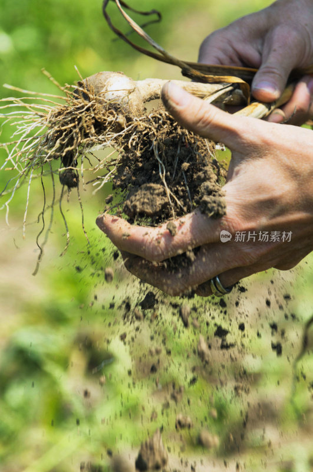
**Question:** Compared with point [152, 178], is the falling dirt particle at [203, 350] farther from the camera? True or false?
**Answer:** true

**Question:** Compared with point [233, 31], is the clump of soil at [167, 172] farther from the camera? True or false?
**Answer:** false

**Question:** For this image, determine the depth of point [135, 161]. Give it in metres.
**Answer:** 0.296 m or so.

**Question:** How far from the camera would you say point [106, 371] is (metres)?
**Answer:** 0.402 m from the camera.

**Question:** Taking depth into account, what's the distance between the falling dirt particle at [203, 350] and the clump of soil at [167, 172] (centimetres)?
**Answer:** I get 14.4 cm.

